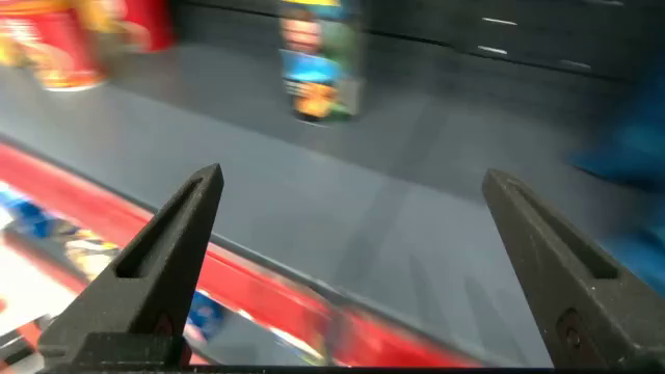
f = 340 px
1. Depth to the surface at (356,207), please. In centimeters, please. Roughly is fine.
Approx. 26 centimeters.
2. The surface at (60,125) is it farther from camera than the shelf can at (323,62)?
Yes.
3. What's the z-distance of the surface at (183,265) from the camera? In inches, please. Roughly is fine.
Approx. 4 inches.
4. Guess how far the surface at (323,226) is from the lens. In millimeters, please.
Approx. 252 millimeters.
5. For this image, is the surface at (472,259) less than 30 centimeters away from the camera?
Yes.
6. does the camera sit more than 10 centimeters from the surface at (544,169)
Yes.
